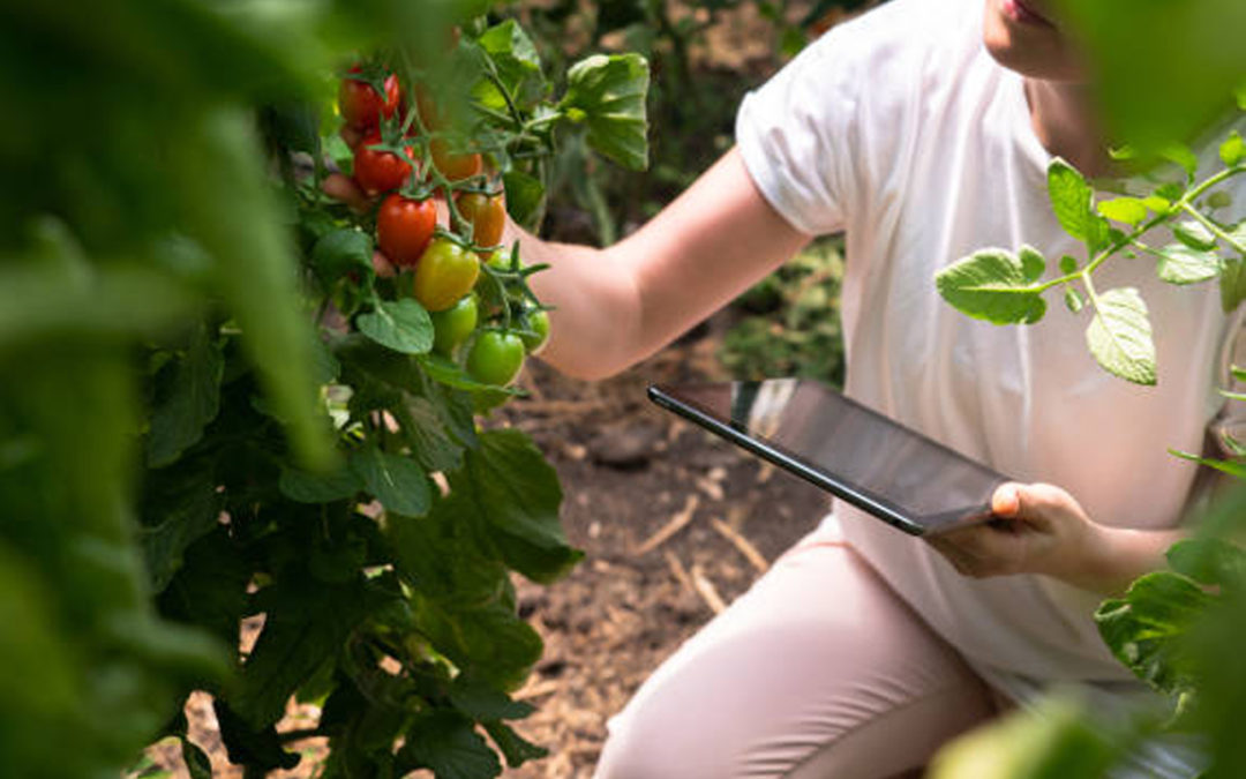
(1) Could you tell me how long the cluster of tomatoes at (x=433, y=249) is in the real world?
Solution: It's about 0.20 m long.
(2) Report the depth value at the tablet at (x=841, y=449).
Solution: The camera is 1.61 m from the tablet at (x=841, y=449).
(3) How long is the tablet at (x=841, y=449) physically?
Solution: It's about 0.26 m long.
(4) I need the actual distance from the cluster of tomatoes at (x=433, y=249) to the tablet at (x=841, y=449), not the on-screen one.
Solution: Approximately 0.47 m.
